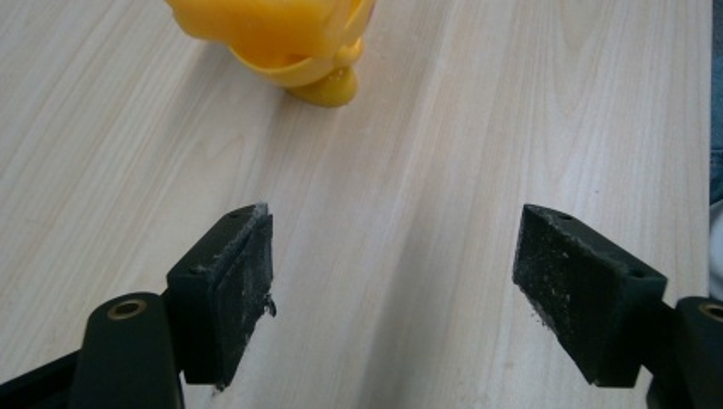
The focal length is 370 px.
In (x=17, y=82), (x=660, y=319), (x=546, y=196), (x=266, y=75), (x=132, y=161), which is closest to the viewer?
(x=660, y=319)

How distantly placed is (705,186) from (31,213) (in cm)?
35.0

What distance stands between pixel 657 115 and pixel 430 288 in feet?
0.49

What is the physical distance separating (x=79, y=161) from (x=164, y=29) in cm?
9.9

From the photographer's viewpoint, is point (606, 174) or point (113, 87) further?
point (113, 87)

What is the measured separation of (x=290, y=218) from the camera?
19.0 cm

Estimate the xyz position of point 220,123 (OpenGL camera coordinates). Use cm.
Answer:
(-8.1, 4.7, -21.2)

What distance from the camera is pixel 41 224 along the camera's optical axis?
0.663 ft

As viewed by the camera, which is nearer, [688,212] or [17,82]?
[688,212]

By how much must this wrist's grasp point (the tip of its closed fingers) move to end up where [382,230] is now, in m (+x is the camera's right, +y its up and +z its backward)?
(0.001, -0.005, -0.070)

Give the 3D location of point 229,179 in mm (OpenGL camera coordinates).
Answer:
(-72, 14, -200)

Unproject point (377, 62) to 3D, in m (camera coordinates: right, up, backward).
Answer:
(0.009, 0.083, -0.216)

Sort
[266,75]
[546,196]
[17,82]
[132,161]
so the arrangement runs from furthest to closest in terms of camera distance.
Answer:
[17,82], [132,161], [546,196], [266,75]

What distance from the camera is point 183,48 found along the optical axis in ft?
0.76

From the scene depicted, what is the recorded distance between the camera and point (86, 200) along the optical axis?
0.670 feet

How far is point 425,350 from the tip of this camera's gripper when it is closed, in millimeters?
79

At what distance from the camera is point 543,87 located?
0.20m

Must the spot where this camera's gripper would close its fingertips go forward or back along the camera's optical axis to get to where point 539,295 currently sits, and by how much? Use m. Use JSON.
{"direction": "back", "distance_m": 0.022}

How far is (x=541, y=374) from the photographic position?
15.7cm

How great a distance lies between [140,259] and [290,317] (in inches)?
3.38

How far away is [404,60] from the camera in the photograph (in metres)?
0.21

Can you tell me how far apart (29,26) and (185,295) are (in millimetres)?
302

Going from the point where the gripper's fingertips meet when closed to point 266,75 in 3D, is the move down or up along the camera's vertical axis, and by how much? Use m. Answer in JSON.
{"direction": "up", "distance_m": 0.063}

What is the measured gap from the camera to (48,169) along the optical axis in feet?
0.70

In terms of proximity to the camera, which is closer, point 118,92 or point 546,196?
point 546,196

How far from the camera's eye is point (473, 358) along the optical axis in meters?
0.16

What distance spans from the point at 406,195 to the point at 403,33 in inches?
4.07
